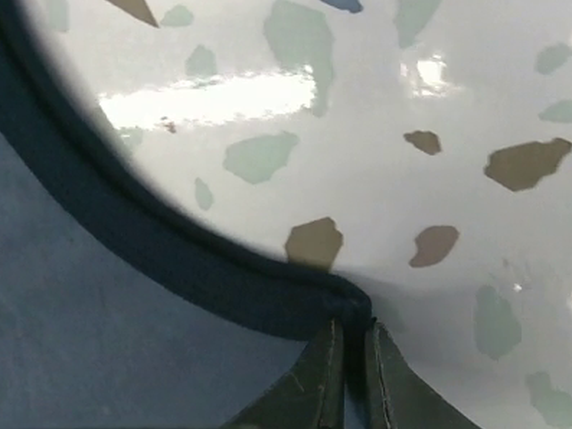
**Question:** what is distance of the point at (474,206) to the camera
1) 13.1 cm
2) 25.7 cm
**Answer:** 1) 13.1 cm

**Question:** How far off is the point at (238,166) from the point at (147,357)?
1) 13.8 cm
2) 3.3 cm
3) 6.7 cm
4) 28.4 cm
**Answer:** 3) 6.7 cm

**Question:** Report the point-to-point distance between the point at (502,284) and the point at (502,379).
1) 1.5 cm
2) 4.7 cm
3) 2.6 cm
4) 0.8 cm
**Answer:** 3) 2.6 cm

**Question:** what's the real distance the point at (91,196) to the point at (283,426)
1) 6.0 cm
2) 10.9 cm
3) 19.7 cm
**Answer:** 2) 10.9 cm

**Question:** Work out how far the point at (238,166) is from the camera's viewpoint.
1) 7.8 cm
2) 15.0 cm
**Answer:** 2) 15.0 cm

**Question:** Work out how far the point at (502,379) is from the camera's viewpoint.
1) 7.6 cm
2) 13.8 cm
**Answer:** 2) 13.8 cm

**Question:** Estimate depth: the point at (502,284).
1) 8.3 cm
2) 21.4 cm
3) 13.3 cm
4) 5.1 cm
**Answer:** 3) 13.3 cm

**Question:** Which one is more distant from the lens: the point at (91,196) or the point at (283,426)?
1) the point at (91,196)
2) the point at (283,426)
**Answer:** 1) the point at (91,196)

